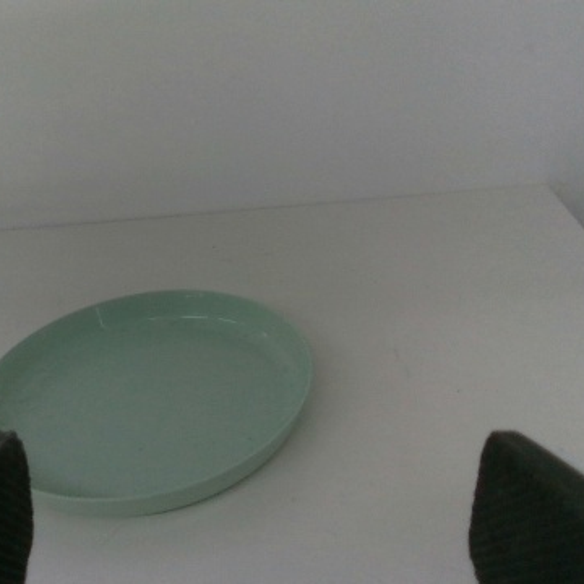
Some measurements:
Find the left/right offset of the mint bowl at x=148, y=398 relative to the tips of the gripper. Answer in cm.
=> left by 4.1
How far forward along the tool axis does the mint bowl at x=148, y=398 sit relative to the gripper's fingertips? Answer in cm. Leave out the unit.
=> 26.2
